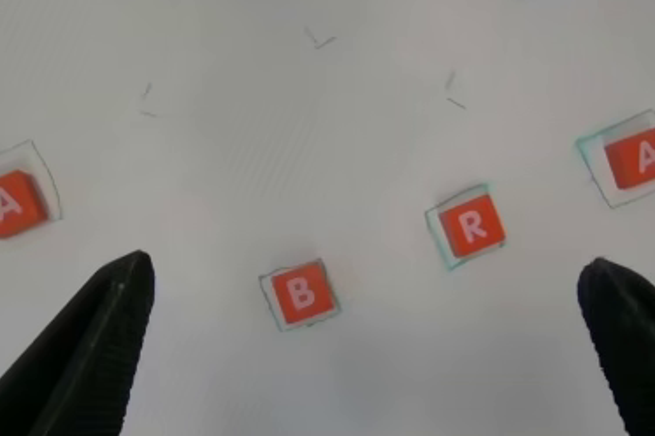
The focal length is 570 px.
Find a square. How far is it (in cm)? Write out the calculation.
Position in the image: (299, 294)
Edges: (289, 267), (309, 323)
Size in the image = √((309 - 289)² + (323 - 267)²) = 59 px
Real size ≈ 3.5 cm
Depth = focal length × real size / size in the image = 570 × 3.5 / 59 = 33.8 cm
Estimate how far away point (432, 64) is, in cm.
34.6
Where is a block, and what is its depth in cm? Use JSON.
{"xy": [6, 199], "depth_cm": 31.9}
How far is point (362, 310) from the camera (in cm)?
34.9
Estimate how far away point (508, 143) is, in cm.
35.1
